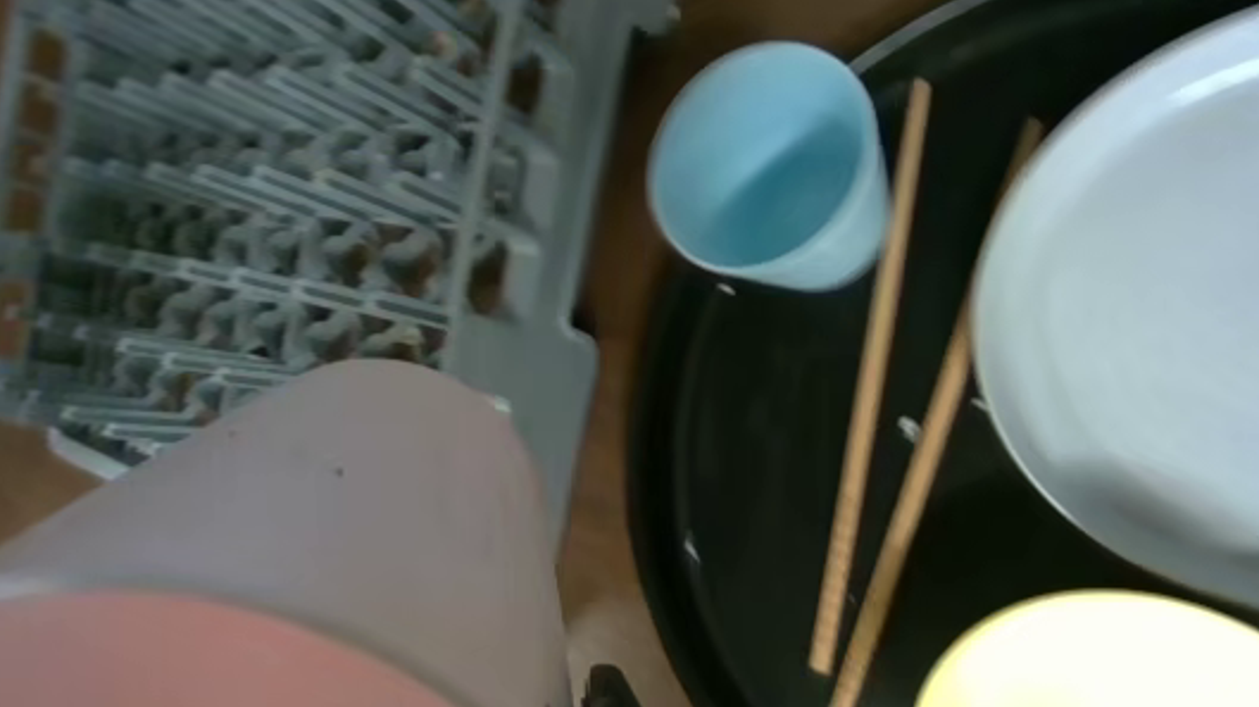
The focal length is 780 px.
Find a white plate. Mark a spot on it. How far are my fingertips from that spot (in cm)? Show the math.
Where the fingertips would meet: at (563, 703), depth: about 9.5 cm
White plate: at (1167, 303), depth: about 26.2 cm
Ahead = object depth - fingertip depth = 26.2 - 9.5 = 16.7 cm
Right of the fingertips: about 20.6 cm
Down from the fingertips: about -7.4 cm
Distance = sqrt(ahead^2 + right^2 + down^2) = sqrt(16.7^2 + 20.6^2 + (-7.4)^2) = 27.5 cm
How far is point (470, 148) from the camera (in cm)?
43.1
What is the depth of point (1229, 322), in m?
0.253
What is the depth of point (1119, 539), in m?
0.258
